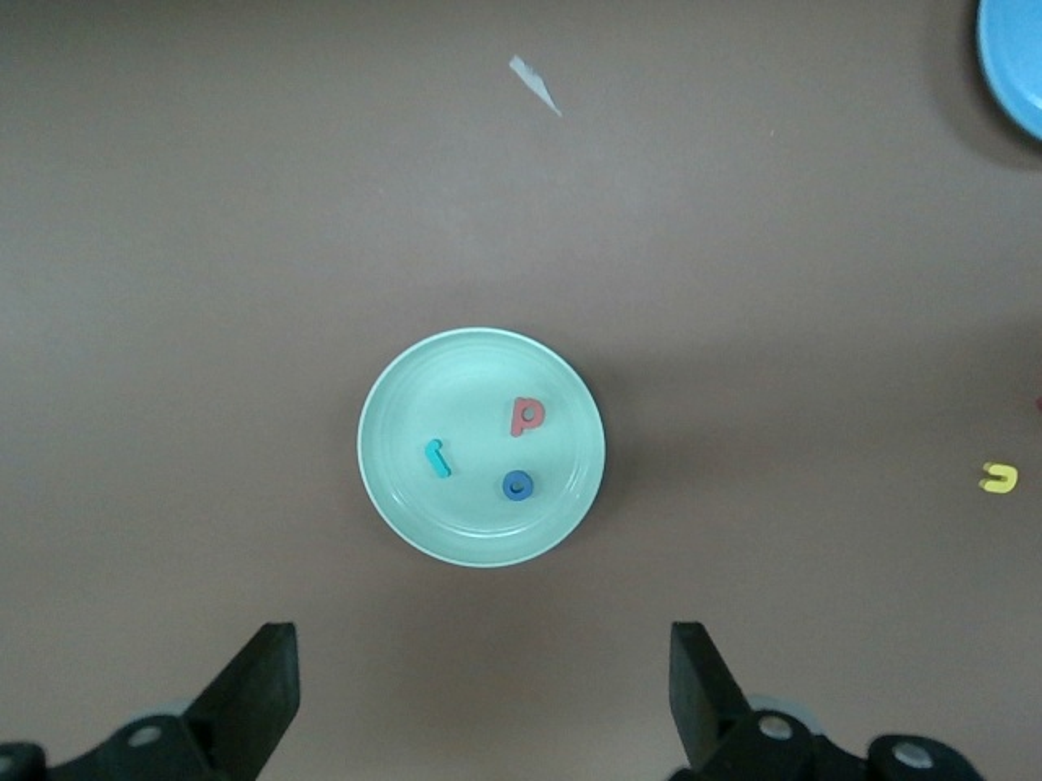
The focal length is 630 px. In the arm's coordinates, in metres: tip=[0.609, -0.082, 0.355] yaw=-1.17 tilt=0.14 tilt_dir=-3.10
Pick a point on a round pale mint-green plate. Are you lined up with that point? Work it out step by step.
Round pale mint-green plate: at (450, 389)
Going straight down, the gripper lands at: (534, 380)
Error right in the picture ~ -0.069 m
Error up in the picture ~ -0.008 m
Picture right, in the arm's axes = (cos(yaw), sin(yaw)) = (cos(-1.17), sin(-1.17)) = (0.390, -0.921)
Picture up, in the arm's axes = (-sin(yaw), cos(yaw)) = (0.921, 0.390)
Move = error right * picture right + error up * picture up = -0.069 * (0.390, -0.921) + (-0.008) * (0.921, 0.390) = (-0.034, 0.060) m
New position = tip + move = (0.609, -0.082) + (-0.034, 0.060) = (0.575, -0.022) m
Length of the move = sqrt((-0.034)**2 + 0.060**2) = 0.069 m
Lined up (within 0.02 m)? 0.069 >= 0.02, so no
